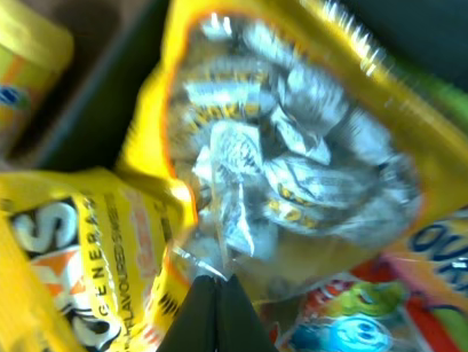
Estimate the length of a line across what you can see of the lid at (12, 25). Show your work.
Physical size ≈ 2.1 cm
Edge pixels: (0, 44), (26, 5)
Size in the image = √((26 - 0)² + (44 - 5)²) = 47 px
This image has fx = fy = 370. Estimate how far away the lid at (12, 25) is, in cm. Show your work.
Depth = focal length × physical size / size in the image = 370 × 2.1 / 47 = 16.5 cm
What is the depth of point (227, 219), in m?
0.10
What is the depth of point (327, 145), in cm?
9.3
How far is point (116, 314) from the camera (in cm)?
10.3
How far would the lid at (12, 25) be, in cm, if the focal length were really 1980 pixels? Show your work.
Depth = focal length × physical size / size in the image = 1980 × 2.1 / 47 = 88.5 cm
